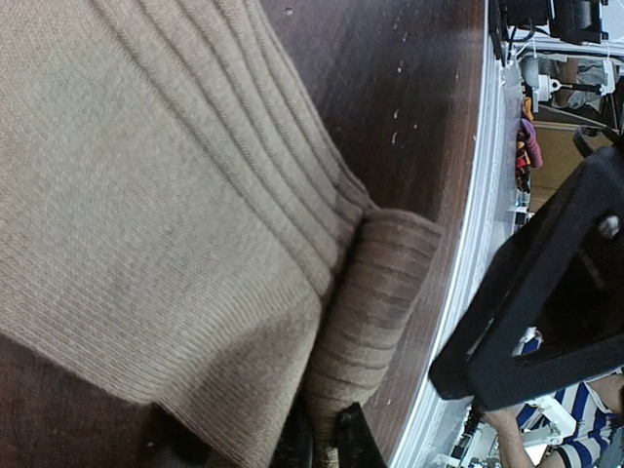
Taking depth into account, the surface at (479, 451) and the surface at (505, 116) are 35 in apart.
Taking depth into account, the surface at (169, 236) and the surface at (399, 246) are 2 in apart.
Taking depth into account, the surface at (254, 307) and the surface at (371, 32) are 4 in apart.
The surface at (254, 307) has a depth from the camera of 3 in.
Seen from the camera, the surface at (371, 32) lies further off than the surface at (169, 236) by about 2 in.
